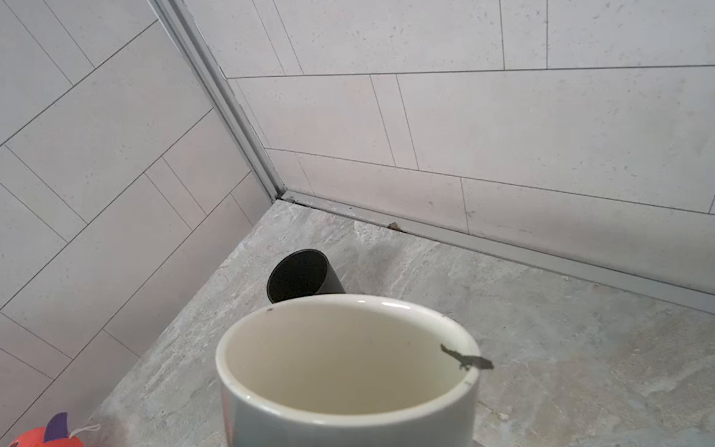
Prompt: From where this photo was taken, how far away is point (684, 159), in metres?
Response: 0.369 m

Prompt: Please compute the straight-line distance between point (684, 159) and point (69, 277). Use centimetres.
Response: 74.1 cm

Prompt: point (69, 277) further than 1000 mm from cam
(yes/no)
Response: no

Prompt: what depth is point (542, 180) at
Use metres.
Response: 0.462 m

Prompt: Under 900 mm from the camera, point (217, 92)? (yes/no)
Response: yes

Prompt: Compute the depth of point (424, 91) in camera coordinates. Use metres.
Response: 0.486 m

